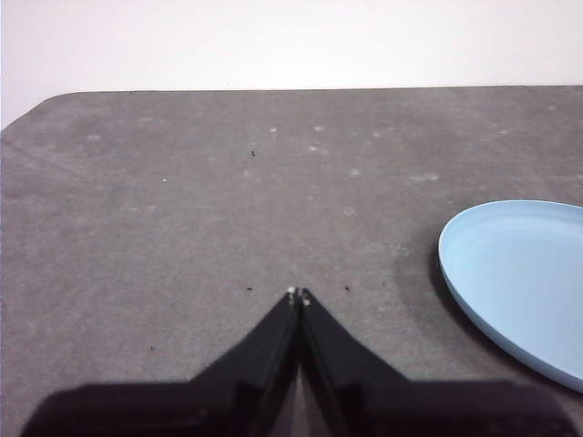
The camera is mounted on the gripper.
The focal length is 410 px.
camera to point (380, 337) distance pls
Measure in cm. 27.1 cm.
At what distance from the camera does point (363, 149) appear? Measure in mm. 529 mm.
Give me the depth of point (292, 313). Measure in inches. 4.3 in.
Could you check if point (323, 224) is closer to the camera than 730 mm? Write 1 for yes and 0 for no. 1
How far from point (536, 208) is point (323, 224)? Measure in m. 0.187 m.
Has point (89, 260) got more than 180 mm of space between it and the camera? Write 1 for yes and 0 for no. 1
